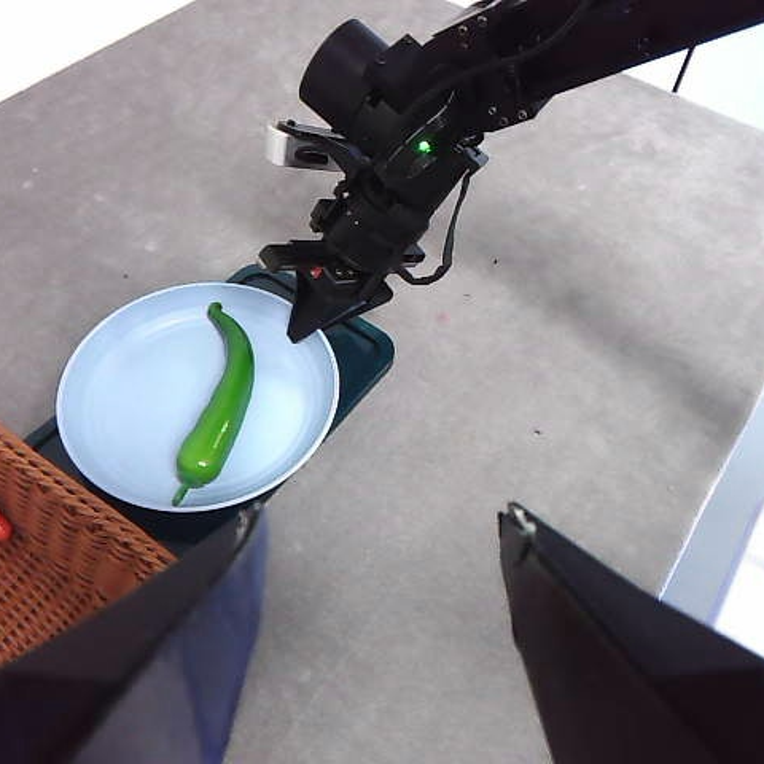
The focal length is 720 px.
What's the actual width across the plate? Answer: 19.8 cm
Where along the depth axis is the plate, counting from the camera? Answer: 55.8 cm
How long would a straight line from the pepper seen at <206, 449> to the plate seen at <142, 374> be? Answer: 10.1 cm
